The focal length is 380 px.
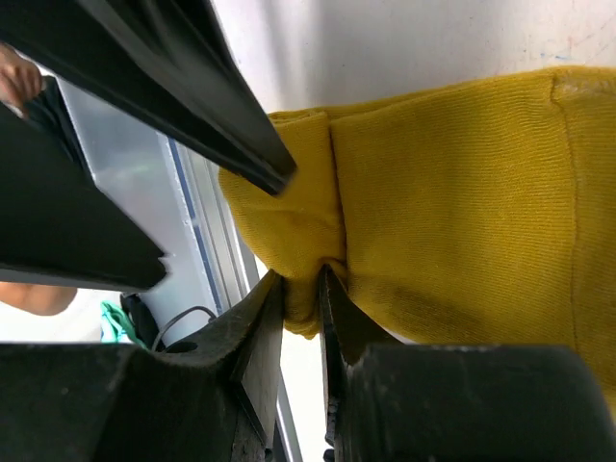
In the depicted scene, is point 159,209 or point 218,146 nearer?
point 218,146

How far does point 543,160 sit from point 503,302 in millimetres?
37

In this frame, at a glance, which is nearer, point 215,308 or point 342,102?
point 342,102

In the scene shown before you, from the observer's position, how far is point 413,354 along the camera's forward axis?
34mm

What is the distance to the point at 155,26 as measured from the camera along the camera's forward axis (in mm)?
62

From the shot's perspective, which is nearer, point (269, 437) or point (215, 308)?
point (269, 437)

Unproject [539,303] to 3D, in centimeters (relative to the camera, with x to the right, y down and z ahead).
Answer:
(5.2, 1.7, 8.8)

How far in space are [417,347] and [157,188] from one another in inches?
13.64

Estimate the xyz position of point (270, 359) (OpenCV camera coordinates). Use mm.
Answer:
(-13, 38, 109)

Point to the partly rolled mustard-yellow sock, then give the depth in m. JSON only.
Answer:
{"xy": [433, 192], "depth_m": 0.102}

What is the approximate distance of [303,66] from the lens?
0.451 ft

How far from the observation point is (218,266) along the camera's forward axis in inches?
11.20

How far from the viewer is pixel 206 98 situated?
0.07m

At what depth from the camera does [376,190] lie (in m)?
0.12

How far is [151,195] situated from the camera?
1.208 feet

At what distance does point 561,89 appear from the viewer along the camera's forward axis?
0.236 feet

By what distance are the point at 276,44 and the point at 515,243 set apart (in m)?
0.11
